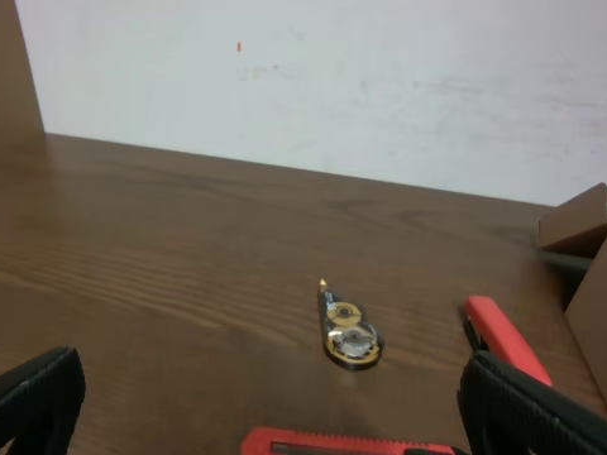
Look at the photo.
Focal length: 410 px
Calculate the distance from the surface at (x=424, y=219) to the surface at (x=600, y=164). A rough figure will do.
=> About 24 centimeters.
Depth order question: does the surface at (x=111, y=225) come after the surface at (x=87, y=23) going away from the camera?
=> No.
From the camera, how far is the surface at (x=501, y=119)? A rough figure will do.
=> About 55 centimeters.
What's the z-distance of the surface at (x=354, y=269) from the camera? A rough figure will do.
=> About 42 centimeters.
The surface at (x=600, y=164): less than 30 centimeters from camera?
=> No.
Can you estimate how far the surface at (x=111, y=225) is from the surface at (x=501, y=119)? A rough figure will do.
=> About 50 centimeters.
